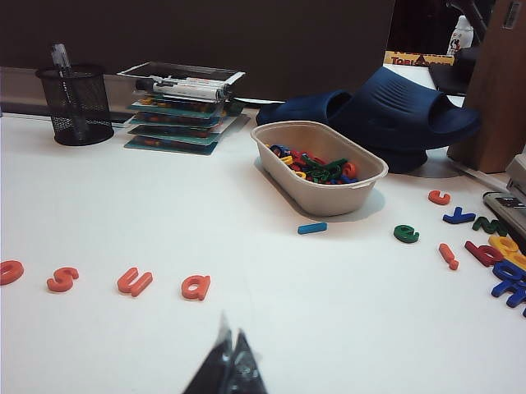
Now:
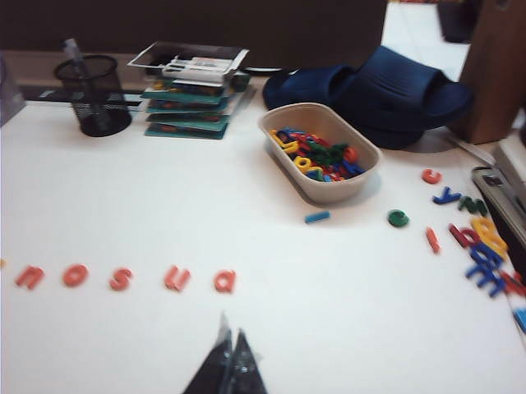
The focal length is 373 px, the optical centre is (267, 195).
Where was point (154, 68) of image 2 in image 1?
[145, 79]
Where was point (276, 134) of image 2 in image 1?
[270, 148]
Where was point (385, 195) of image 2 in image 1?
[390, 212]
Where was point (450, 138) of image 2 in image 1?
[456, 166]
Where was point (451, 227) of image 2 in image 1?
[468, 245]
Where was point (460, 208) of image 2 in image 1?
[476, 228]
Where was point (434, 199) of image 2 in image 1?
[445, 217]
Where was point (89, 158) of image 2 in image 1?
[58, 163]
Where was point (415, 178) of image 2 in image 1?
[422, 198]
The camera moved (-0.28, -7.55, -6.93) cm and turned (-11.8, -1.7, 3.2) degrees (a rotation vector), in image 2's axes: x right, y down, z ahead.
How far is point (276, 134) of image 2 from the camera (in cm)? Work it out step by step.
Same point in image 1: (270, 148)
Lens distortion: small
With the camera's turn undone = (270, 148) rotated by (11.8, 1.7, -3.2) degrees = (277, 66)
Disparity in y = 66 − 134 = -68 px
Pixels from centre = 66 − 195 = -129 px
Depth = (focal length × move down − pixels from centre × move ahead) / disparity = (373 × (-7.55) − (-129) × (-6.93)) / (-68) = (-2816.15 − 893.97) / (-68) = -3710.12 / (-68) = 54.6 cm
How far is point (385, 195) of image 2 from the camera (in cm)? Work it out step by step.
Same point in image 1: (390, 212)
Lens distortion: small
With the camera's turn undone = (390, 212) rotated by (11.8, 1.7, -3.2) degrees = (403, 127)
Disparity in y = 127 − 195 = -68 px
Pixels from centre = 127 − 195 = -68 px
Depth = (focal length × move down − pixels from centre × move ahead) / disparity = (373 × (-7.55) − (-68) × (-6.93)) / (-68) = (-2816.15 − 471.24) / (-68) = -3287.39 / (-68) = 48.3 cm
